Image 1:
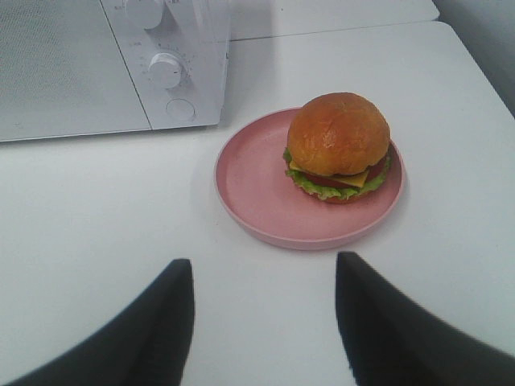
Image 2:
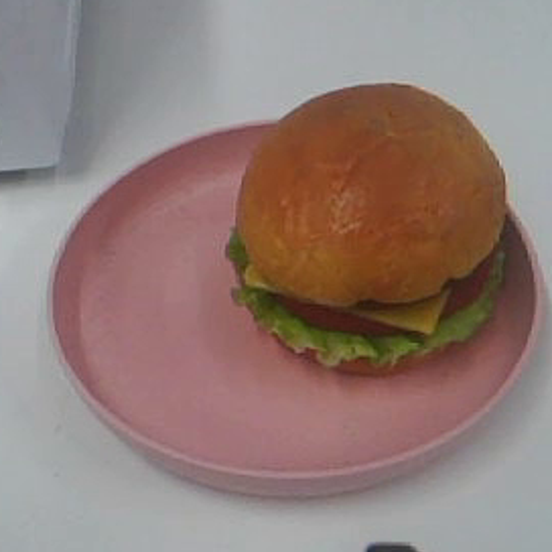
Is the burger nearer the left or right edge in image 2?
right
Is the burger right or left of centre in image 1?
right
